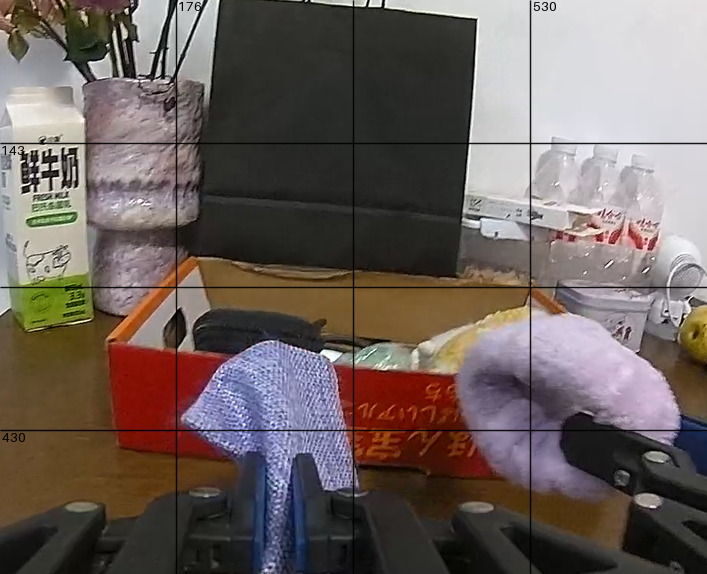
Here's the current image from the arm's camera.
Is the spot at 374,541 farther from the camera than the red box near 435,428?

No.

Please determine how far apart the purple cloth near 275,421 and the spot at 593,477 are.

About 10.9 centimeters.

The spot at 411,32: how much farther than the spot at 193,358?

About 20.8 centimeters.

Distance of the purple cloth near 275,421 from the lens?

About 16.1 centimeters.

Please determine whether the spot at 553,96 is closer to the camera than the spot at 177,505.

No.

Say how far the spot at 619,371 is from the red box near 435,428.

About 15.7 centimeters.

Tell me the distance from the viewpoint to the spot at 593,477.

About 17.3 centimeters.

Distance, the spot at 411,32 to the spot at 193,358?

About 37.8 centimeters.

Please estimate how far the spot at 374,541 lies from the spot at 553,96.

About 67.1 centimeters.

